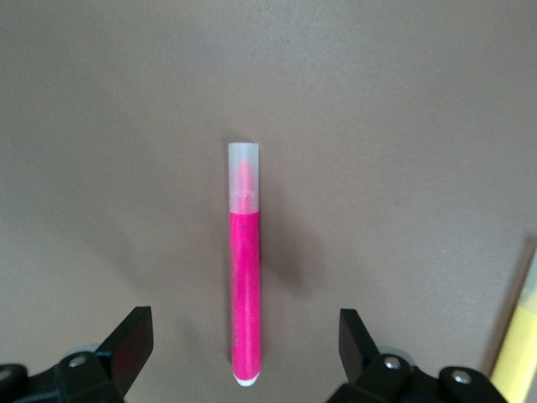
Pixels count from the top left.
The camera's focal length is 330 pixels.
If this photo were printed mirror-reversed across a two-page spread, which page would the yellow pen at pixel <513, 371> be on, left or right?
Left

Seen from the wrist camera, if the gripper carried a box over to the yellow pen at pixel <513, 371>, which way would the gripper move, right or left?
Right

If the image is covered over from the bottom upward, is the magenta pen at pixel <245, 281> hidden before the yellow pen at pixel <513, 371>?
No

